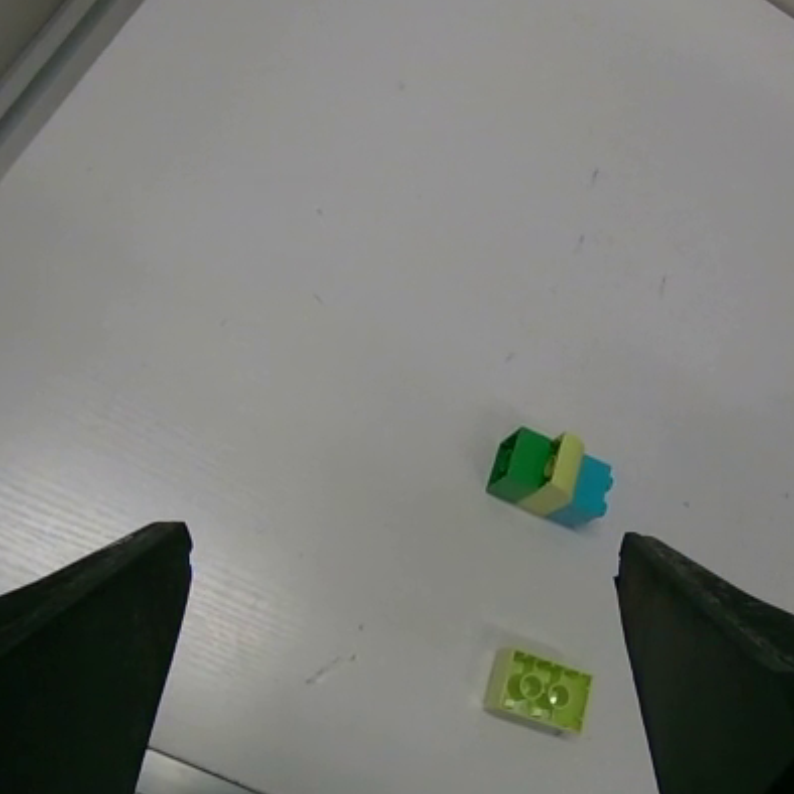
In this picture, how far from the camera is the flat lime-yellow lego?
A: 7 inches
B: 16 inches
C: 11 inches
B

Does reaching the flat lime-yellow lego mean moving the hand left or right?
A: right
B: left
A

